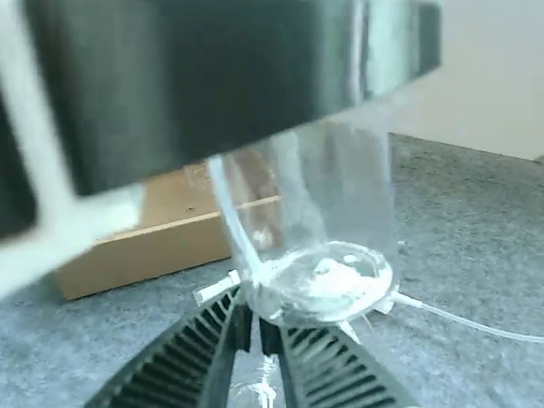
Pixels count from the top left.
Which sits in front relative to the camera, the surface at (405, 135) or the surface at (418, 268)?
Pretty sure it's the surface at (418, 268).
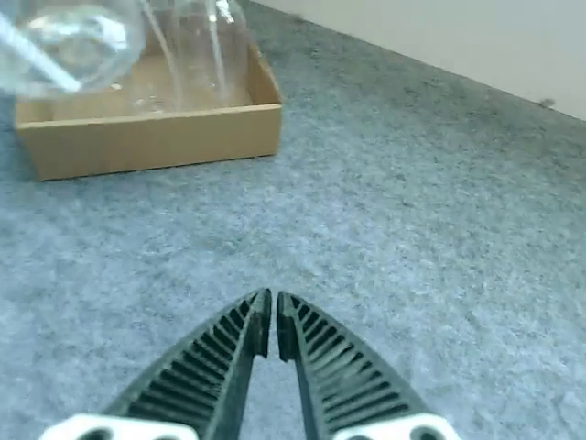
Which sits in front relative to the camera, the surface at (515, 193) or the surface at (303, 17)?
Pretty sure it's the surface at (515, 193).
